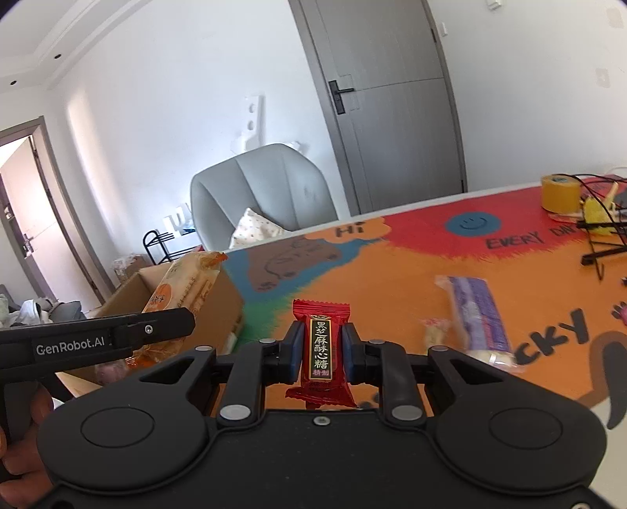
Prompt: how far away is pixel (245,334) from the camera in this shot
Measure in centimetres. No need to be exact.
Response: 35 cm

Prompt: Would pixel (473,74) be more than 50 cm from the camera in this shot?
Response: yes

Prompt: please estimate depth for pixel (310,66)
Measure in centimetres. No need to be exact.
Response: 158 cm

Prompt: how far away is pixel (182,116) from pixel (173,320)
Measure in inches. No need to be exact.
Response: 84 in

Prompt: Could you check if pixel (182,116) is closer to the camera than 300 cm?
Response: yes

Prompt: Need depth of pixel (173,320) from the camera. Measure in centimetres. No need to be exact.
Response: 15 cm

